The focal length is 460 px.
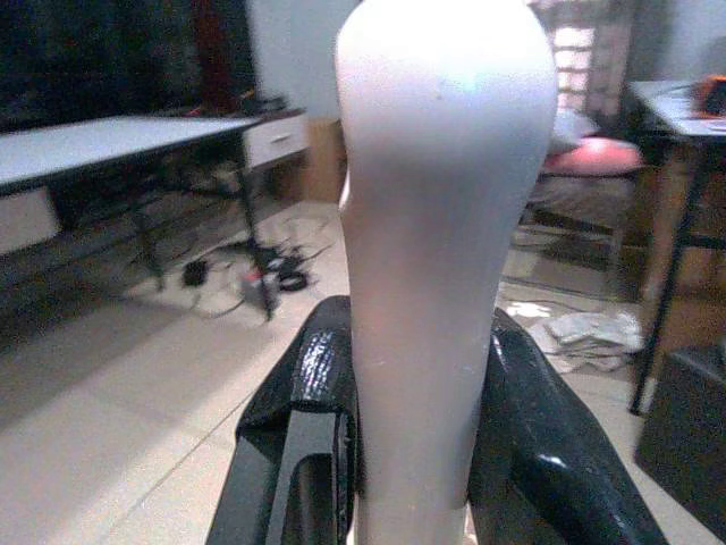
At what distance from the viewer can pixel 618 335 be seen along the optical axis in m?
1.279

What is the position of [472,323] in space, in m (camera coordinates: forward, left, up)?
(0.061, -0.014, -0.007)

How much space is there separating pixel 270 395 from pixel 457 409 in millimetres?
27

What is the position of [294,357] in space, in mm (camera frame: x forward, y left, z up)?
(70, 11, -13)

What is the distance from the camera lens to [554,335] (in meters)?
1.381

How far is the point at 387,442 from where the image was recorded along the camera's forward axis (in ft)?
0.227

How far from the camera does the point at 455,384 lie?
6.4cm

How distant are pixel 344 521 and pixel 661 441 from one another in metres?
1.118

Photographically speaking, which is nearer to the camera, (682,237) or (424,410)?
(424,410)

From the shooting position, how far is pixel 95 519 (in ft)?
3.111

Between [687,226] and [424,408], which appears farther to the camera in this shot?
[687,226]

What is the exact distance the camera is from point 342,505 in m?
0.061

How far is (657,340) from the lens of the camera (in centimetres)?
106.3

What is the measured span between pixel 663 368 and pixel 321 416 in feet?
3.487

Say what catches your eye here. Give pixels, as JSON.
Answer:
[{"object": "broom handle", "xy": [437, 227]}]

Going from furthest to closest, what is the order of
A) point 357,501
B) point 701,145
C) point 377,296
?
point 701,145 → point 357,501 → point 377,296

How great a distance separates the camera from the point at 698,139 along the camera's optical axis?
0.882m

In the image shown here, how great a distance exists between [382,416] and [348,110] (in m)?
0.044
